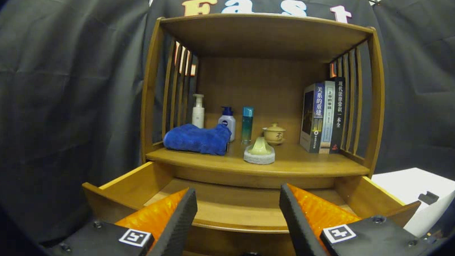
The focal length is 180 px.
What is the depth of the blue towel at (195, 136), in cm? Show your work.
Actual size ≈ 16.9 cm
Edges: (166, 133), (228, 140)
Apparent size = sqrt((228 - 166)^2 + (140 - 133)^2) = 62 px
Distance from the camera = focal length * actual size / apparent size = 180 * 16.9 / 62 = 49.1 cm
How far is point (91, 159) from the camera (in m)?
0.765
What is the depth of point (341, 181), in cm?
40.8
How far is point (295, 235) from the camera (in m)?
0.080
